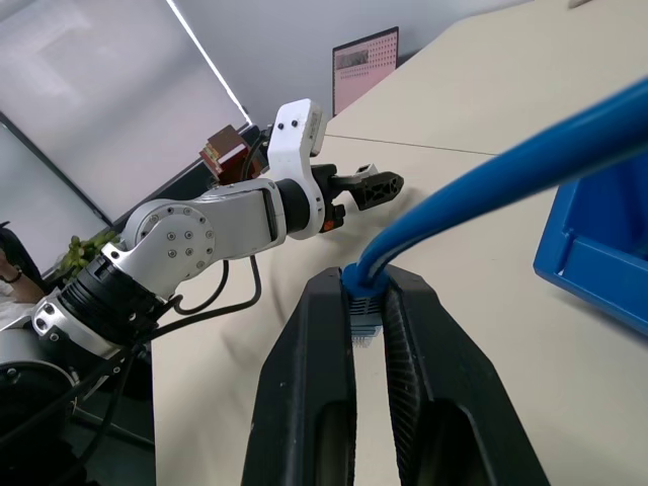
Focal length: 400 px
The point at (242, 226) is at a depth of 29.7 centimetres.
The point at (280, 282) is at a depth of 39.8 centimetres.
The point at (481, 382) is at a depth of 6.1 centimetres.
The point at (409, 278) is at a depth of 8.6 centimetres.
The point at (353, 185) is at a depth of 34.2 centimetres.
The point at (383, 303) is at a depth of 8.7 centimetres.
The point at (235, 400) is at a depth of 30.3 centimetres.
